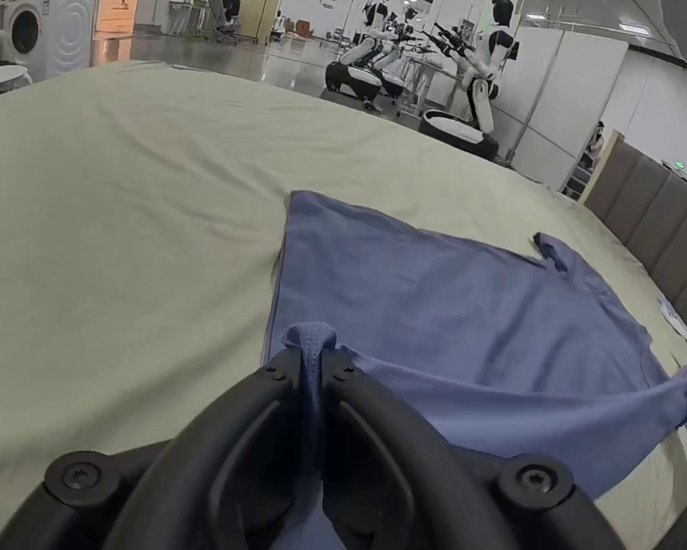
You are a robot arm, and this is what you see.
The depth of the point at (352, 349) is 23 centimeters.
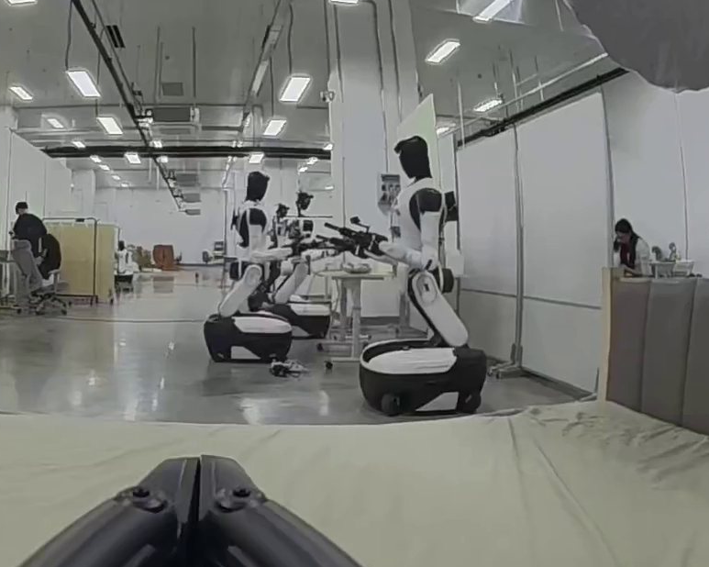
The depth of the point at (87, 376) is 341 centimeters.
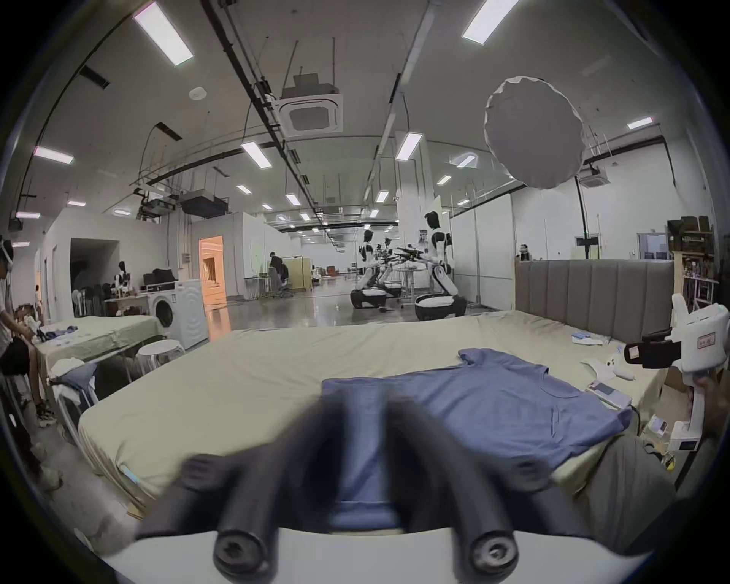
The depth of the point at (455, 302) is 276 centimeters.
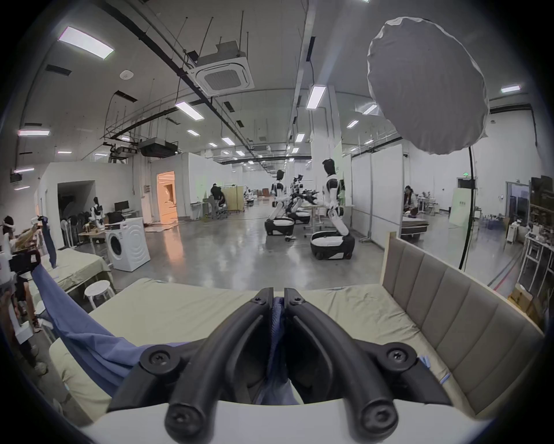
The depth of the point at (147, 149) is 495 centimeters.
